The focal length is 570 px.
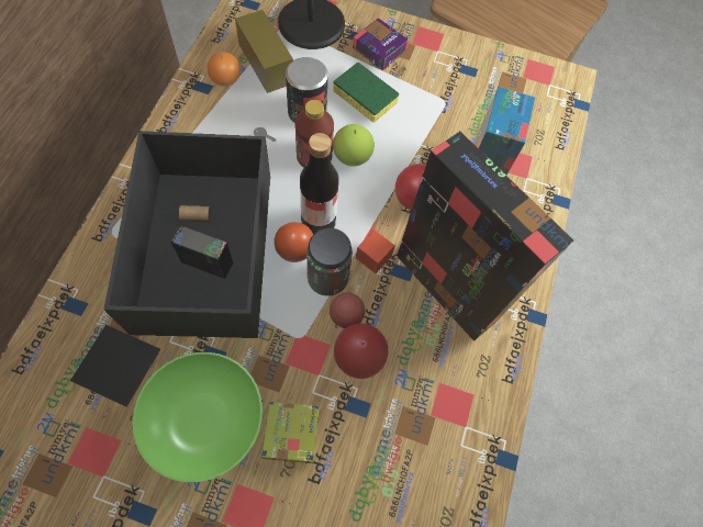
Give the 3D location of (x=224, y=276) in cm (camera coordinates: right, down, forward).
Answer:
(-20.6, 2.1, 92.2)

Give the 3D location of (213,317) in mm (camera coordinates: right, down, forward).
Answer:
(-196, 77, 806)

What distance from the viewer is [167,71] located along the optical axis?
158.0cm

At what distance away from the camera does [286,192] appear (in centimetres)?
100.8

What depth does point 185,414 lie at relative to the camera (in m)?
0.84

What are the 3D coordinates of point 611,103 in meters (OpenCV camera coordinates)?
(1.019, -0.627, 2.221)

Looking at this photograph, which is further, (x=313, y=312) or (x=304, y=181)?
(x=313, y=312)

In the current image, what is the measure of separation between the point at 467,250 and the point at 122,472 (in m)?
0.58

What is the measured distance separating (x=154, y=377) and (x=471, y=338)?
0.49m

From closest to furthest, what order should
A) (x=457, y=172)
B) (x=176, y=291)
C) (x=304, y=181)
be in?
(x=457, y=172)
(x=304, y=181)
(x=176, y=291)

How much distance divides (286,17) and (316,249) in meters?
0.59

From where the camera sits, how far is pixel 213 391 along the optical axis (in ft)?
2.81

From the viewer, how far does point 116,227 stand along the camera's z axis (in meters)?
0.96

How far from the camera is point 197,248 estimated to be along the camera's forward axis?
33.98 inches

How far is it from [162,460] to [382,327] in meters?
0.38

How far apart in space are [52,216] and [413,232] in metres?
0.89

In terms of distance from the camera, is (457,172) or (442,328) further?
(442,328)

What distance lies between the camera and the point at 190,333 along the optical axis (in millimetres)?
875

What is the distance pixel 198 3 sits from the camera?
2298 millimetres

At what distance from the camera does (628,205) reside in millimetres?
2033

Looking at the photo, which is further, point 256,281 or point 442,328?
point 442,328

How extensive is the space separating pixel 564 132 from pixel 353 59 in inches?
17.36

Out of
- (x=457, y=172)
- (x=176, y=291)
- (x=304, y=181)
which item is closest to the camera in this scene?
(x=457, y=172)
